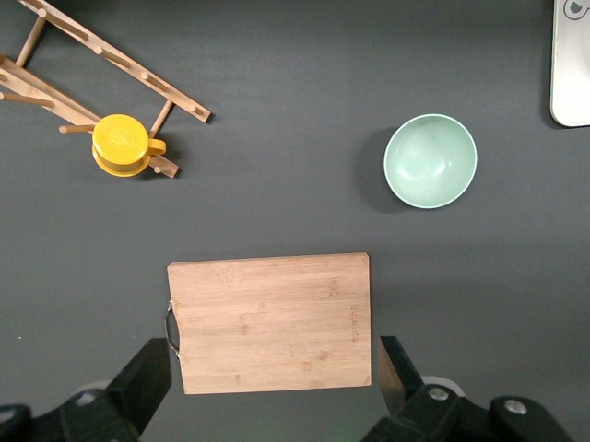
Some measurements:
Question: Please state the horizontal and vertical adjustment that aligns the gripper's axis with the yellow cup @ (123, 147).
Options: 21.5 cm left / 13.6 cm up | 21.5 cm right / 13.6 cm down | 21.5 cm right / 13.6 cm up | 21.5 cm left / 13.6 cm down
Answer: 21.5 cm left / 13.6 cm up

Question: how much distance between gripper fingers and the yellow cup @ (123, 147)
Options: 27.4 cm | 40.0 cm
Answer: 40.0 cm

